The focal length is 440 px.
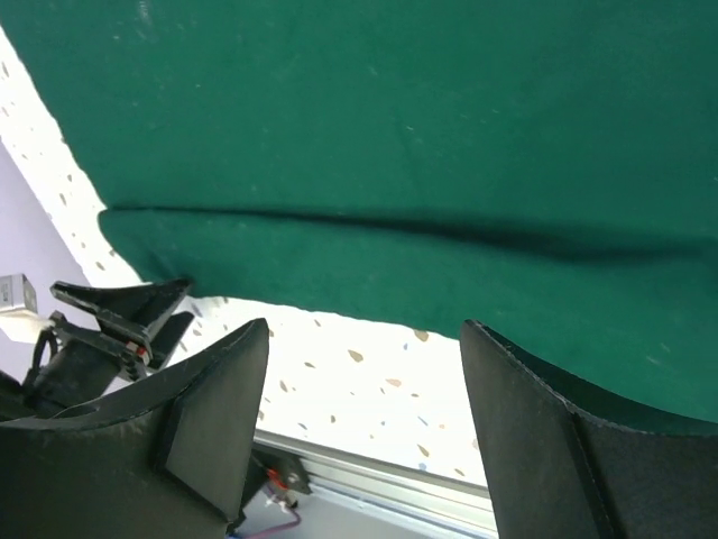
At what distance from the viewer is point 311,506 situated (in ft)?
2.05

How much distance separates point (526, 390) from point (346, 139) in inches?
9.95

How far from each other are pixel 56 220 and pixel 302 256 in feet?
1.56

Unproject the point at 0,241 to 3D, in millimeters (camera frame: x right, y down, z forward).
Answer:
(-548, -51, 651)

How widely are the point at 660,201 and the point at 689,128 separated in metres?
0.04

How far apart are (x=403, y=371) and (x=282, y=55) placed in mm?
270

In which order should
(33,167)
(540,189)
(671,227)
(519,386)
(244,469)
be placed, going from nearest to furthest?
(519,386), (244,469), (671,227), (540,189), (33,167)

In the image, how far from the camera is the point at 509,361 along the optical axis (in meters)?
0.10

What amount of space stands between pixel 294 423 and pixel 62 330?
0.28 metres

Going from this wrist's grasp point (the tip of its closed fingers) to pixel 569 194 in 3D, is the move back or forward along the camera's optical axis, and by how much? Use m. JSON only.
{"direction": "forward", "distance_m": 0.097}

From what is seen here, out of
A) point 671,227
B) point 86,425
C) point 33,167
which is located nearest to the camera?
point 86,425

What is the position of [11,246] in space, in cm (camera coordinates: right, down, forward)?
(-53.9, -4.5, 66.0)

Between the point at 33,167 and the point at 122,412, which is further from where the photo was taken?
the point at 33,167

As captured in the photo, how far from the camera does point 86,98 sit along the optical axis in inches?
17.67

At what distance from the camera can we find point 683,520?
0.164 ft

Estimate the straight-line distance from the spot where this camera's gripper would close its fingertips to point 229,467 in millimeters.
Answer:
61

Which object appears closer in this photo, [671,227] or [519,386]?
[519,386]

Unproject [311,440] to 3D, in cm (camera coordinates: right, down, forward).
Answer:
(-7.1, 20.6, 55.2)

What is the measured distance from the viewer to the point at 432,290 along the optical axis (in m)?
0.33

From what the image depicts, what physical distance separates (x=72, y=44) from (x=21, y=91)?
0.519 feet

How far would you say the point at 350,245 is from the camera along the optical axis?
35.3 cm

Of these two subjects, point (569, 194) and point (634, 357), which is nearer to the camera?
point (569, 194)

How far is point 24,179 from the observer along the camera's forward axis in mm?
666

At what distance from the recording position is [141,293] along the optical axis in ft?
1.49

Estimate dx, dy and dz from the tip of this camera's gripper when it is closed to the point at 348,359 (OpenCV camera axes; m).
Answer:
(-0.018, 0.063, 0.281)

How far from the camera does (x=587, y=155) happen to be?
0.760 ft

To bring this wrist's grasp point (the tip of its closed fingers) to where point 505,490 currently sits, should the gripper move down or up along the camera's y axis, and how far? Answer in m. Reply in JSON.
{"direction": "down", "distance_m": 0.032}
